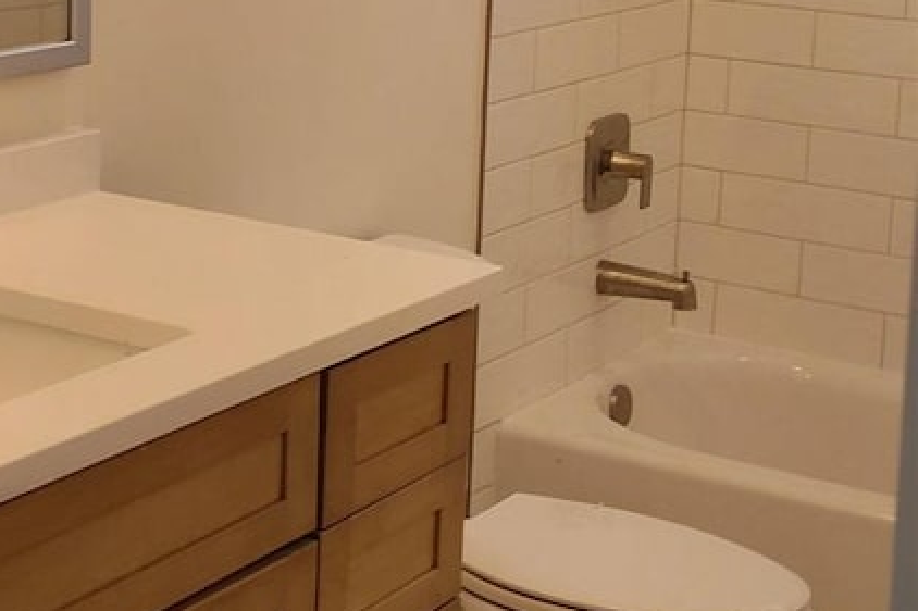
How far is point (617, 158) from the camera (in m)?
3.757
